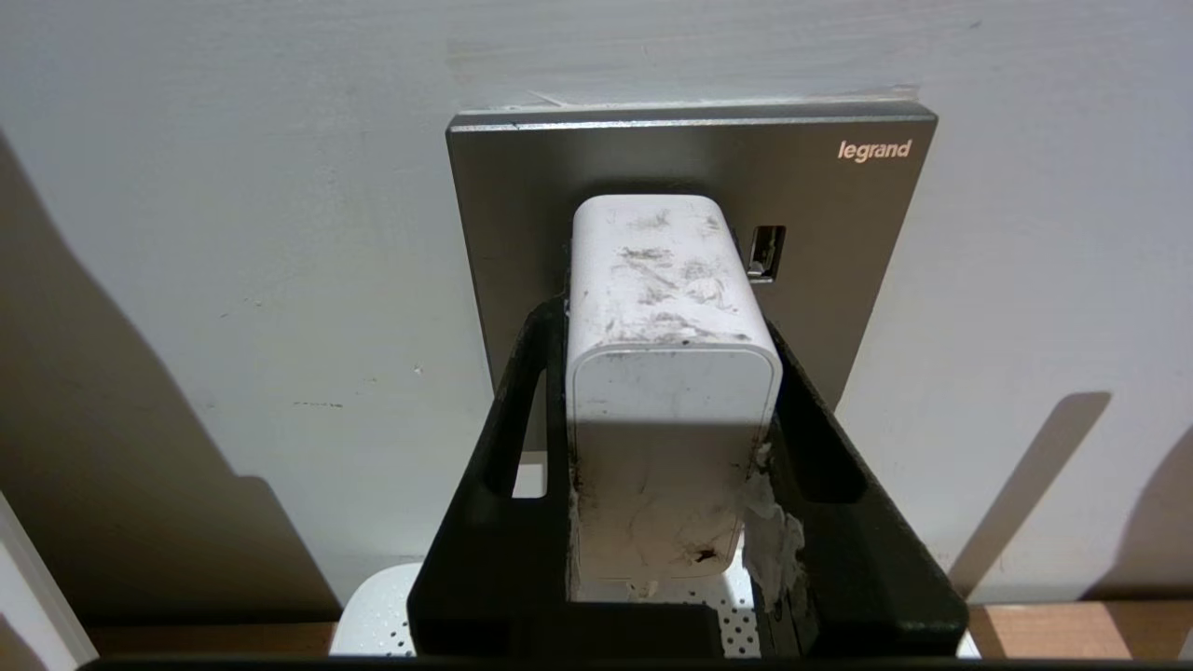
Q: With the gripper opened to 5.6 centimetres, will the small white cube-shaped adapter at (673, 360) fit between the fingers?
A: yes
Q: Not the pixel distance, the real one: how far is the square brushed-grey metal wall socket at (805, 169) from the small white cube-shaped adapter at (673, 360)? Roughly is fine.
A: 5 centimetres
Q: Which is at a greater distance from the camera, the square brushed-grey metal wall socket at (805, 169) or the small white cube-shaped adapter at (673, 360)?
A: the square brushed-grey metal wall socket
